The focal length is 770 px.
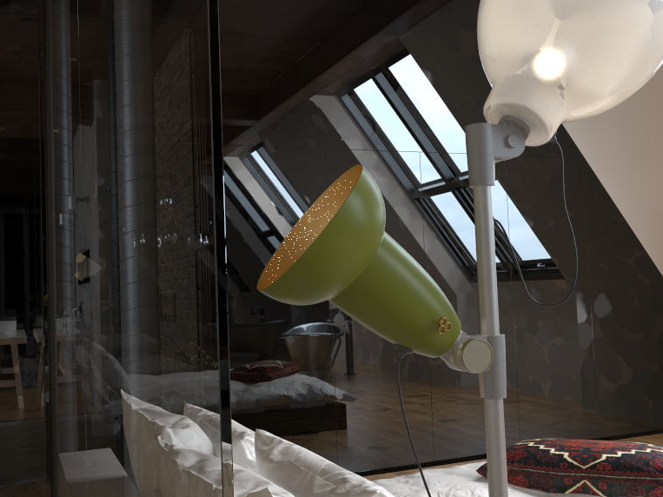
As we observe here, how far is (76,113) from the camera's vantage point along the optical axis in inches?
83.2

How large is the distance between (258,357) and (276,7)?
212 cm

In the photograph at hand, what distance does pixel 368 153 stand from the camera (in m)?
4.87

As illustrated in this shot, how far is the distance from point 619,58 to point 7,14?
13.0ft

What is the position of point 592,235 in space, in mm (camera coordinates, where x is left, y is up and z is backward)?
(-1866, 90, -5500)

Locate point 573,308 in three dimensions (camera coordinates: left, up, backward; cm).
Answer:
(-169, -42, -539)

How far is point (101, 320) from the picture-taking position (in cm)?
157

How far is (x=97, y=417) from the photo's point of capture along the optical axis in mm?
1662

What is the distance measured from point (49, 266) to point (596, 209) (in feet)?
12.2

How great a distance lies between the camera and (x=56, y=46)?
3.02 m

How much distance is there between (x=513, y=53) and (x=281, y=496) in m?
0.87

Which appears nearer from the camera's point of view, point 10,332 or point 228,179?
point 10,332

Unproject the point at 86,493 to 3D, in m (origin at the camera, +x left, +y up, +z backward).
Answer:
(0.62, -0.62, -1.96)

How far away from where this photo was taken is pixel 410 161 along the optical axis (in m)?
4.98

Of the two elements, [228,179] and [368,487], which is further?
[228,179]

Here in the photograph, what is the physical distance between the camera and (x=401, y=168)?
495cm

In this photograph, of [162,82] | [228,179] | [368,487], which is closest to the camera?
[162,82]

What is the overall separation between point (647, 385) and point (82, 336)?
4.71 m

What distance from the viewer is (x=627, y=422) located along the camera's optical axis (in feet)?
18.1

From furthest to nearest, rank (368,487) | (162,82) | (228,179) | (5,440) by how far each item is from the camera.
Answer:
1. (228,179)
2. (5,440)
3. (368,487)
4. (162,82)

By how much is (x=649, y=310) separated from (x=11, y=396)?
433 cm

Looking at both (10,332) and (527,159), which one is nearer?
(10,332)

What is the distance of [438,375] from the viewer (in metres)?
4.96
